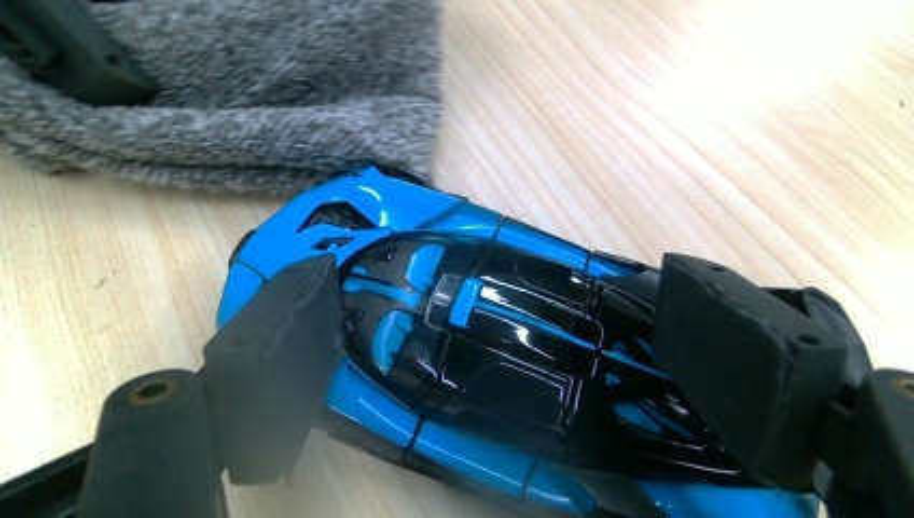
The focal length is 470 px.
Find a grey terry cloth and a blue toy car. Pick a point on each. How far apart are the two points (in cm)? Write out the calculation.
Grey terry cloth: pixel (300, 98), depth ≈ 14.2 cm
Blue toy car: pixel (503, 389), depth ≈ 8.4 cm
Gap across the image ≈ 9.1 cm
Depth gap = 14.2 - 8.4 = 5.8 cm
Straight-line distance = sqrt(gap across the image^2 + depth gap^2) = sqrt(9.1^2 + 5.8^2) = 10.8 cm
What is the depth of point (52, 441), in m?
0.112
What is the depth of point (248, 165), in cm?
13.7
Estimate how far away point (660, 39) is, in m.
0.203
